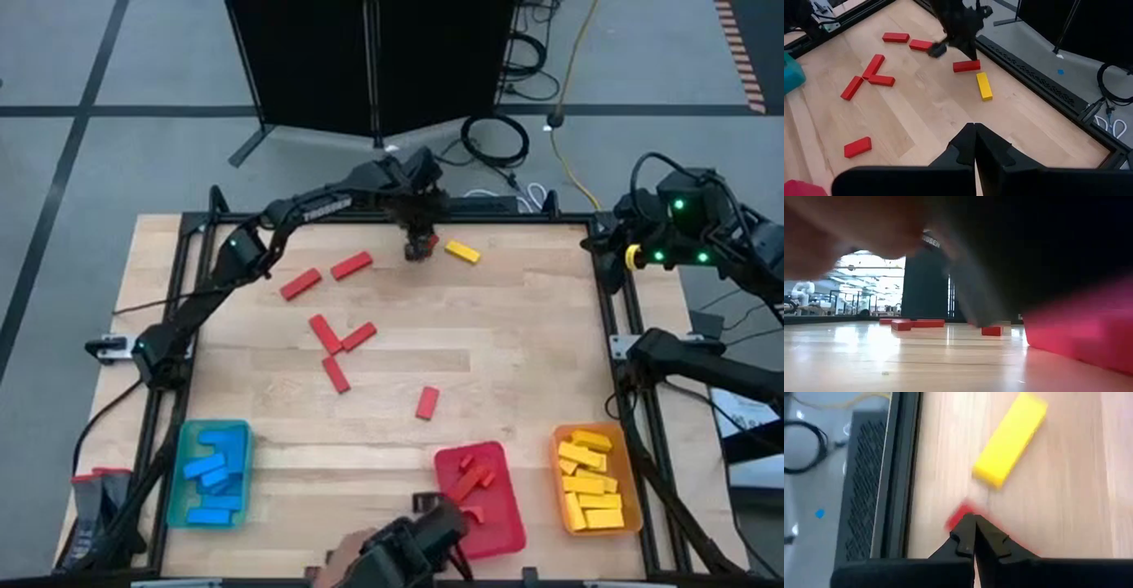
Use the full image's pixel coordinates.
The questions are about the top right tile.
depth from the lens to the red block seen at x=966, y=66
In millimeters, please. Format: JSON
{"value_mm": 493}
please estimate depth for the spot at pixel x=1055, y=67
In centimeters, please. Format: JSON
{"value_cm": 145.6}
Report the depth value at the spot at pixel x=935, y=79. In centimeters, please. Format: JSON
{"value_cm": 50.1}
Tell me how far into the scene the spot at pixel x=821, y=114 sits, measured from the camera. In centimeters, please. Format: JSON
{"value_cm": 49.7}
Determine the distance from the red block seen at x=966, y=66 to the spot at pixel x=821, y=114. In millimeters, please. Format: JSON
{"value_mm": 434}
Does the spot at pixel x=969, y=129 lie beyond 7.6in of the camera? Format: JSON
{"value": false}
